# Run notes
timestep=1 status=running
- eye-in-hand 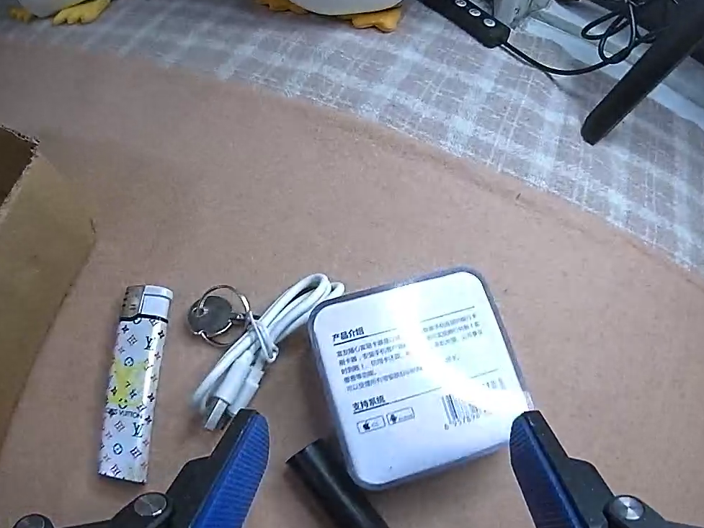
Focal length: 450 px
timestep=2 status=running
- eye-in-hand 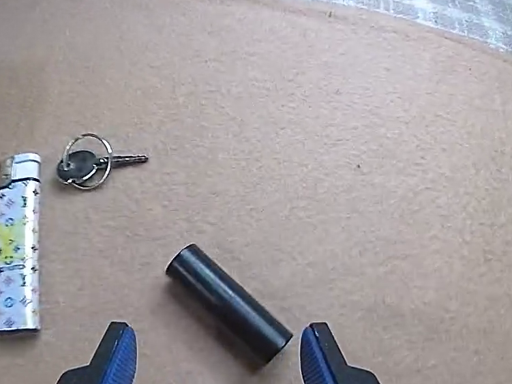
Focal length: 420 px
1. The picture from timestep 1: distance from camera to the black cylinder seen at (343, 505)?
14.1 cm
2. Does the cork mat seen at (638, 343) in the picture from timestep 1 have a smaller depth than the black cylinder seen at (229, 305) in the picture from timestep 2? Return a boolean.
false
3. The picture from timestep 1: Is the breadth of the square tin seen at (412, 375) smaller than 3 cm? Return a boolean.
false
